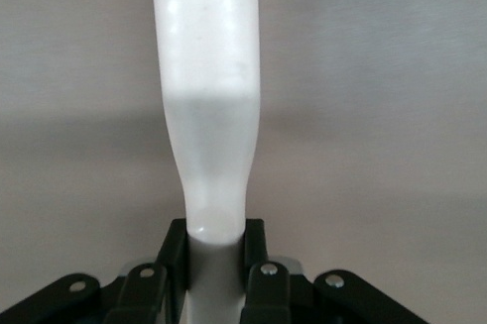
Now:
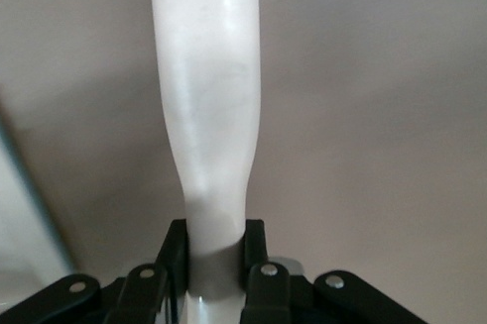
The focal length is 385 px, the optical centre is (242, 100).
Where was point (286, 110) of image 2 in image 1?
[21, 154]
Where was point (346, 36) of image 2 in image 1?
[93, 101]
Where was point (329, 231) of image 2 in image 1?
hidden
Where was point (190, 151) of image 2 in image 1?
moved
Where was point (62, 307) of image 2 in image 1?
on the gripper
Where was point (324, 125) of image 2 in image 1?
[53, 182]
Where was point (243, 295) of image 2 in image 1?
moved
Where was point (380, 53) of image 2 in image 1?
[121, 128]
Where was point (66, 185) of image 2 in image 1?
out of view
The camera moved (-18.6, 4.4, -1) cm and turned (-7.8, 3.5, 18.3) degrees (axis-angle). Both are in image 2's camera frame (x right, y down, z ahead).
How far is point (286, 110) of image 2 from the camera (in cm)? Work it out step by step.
Same point in image 1: (21, 154)
Lens distortion: small
Without the rotation = (21, 154) rotated by (7.8, -3.5, -18.3) degrees = (15, 174)
Disparity in x = 15 - 286 = -271 px
Pixels from centre = 15 - 242 = -227 px
Depth = (focal length * move right - pixels from centre * move ahead) / disparity = (385 * (-18.6) - (-227) * (-1)) / (-271) = (-7161 - 227) / (-271) = -7388 / (-271) = 27.3 cm
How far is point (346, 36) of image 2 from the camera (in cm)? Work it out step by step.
Same point in image 1: (93, 101)
Lens distortion: small
Without the rotation = (93, 101) rotated by (7.8, -3.5, -18.3) degrees = (65, 101)
Disparity in x = 65 - 346 = -281 px
Pixels from centre = 65 - 242 = -177 px
Depth = (focal length * move right - pixels from centre * move ahead) / disparity = (385 * (-18.6) - (-177) * (-1)) / (-281) = (-7161 - 177) / (-281) = -7338 / (-281) = 26.1 cm
